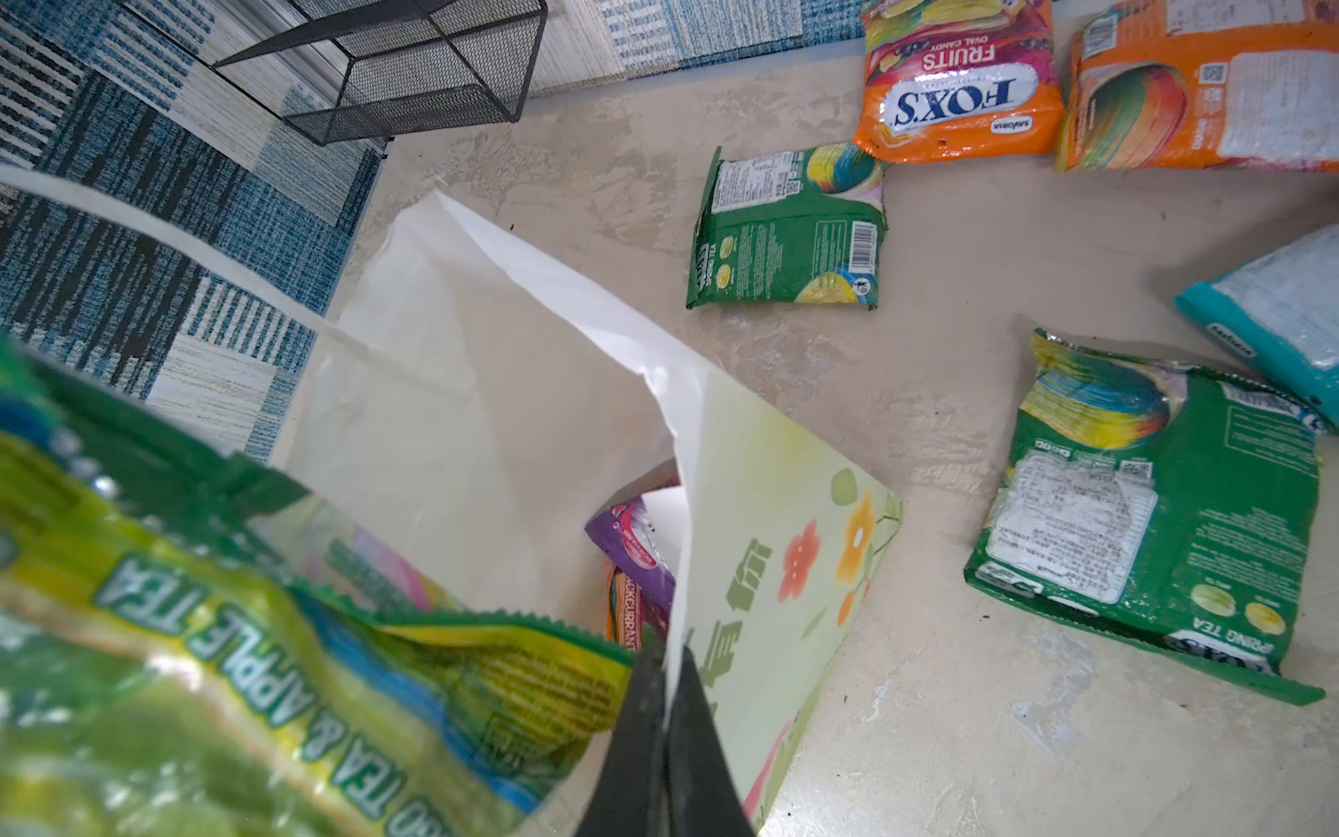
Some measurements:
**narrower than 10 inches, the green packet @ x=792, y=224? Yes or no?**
yes

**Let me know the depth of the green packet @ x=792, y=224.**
14 inches

